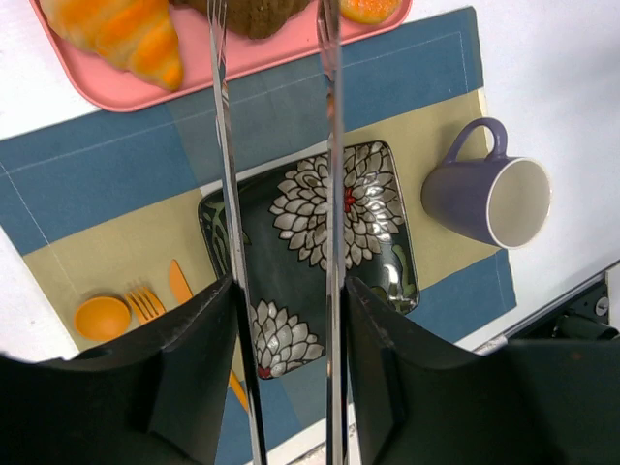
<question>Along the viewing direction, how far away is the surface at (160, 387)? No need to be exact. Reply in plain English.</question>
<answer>It's roughly 7 cm from the lens.</answer>
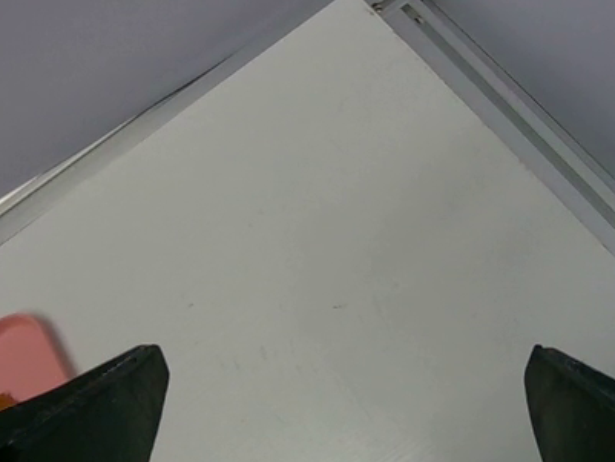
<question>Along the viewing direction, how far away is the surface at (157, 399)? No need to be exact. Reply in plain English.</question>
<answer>It's roughly 14 cm from the lens.</answer>
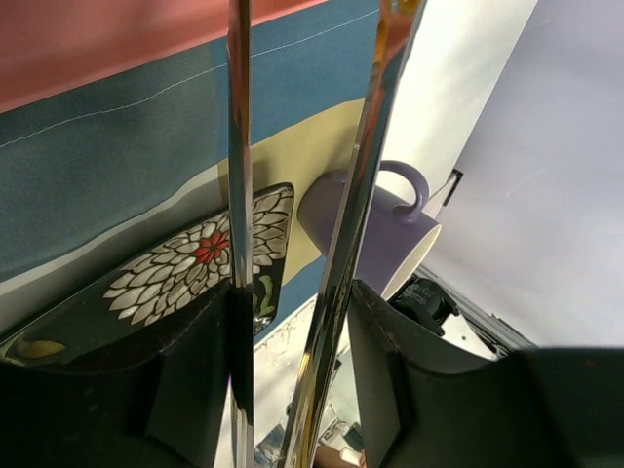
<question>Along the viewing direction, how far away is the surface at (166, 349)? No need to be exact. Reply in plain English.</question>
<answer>It's roughly 8 cm from the lens.</answer>
